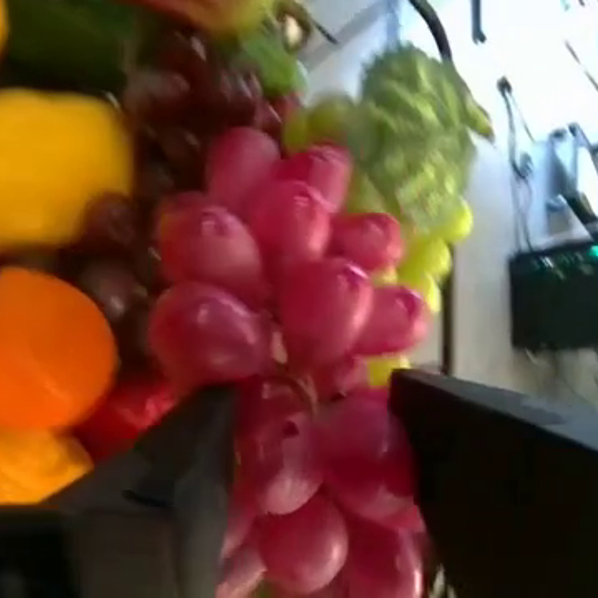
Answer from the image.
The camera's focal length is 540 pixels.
fingertips to the lemon at pixel (x=30, y=155) along approach axis = 2 inches
Wrist camera up/down from the gripper's centerline toward the lemon at pixel (x=30, y=155) = up
sideways offset of the lemon at pixel (x=30, y=155) from fingertips = left by 3 inches
